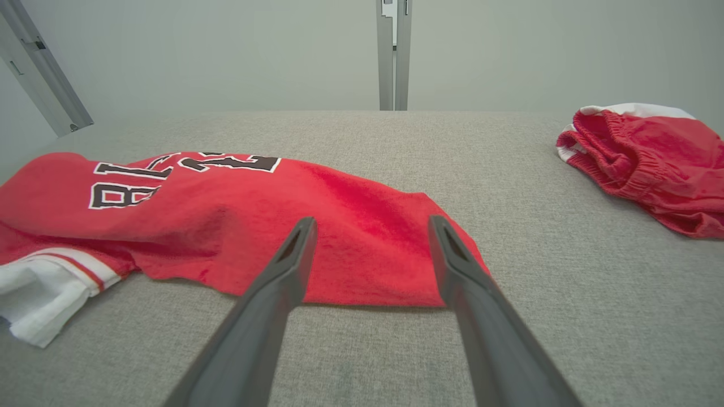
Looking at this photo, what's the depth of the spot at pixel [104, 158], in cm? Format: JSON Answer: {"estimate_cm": 36.1}
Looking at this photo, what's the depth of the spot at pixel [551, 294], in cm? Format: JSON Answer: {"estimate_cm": 18.0}
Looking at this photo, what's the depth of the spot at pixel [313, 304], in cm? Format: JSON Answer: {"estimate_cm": 18.4}
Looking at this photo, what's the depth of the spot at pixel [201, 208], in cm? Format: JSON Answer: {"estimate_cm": 18.7}
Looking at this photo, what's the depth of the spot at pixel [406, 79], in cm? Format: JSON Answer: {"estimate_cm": 71.6}
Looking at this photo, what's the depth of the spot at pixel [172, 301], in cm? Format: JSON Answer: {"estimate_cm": 19.4}
